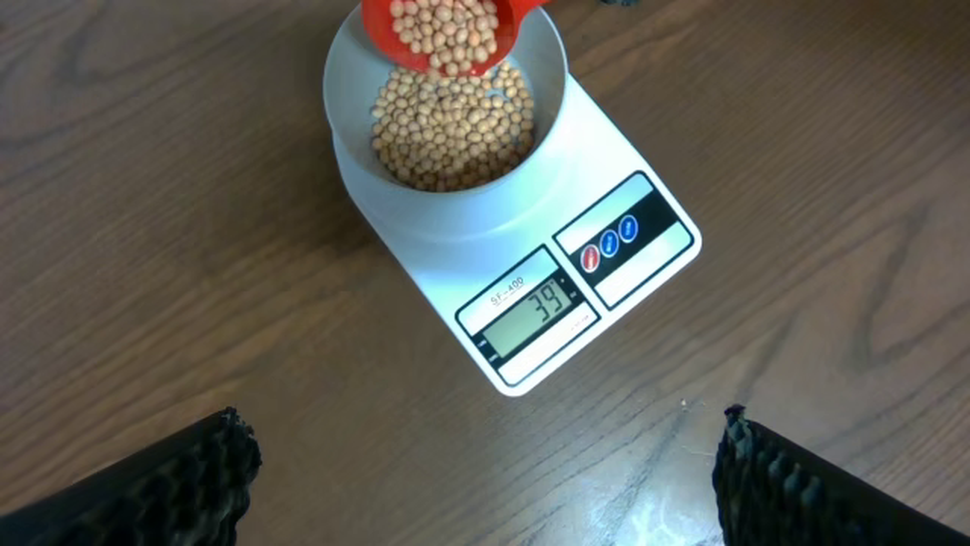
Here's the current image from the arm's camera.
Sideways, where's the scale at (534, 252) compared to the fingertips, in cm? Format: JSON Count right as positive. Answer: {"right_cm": 2.7}
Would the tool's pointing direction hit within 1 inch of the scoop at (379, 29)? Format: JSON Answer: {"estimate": false}
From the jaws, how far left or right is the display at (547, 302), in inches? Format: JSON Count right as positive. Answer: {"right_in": 1.4}
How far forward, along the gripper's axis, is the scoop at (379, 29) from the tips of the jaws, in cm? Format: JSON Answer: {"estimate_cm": 16.6}
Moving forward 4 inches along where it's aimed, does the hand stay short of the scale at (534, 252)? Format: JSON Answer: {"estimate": true}
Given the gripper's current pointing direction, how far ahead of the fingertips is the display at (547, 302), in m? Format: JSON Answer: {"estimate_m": 0.179}
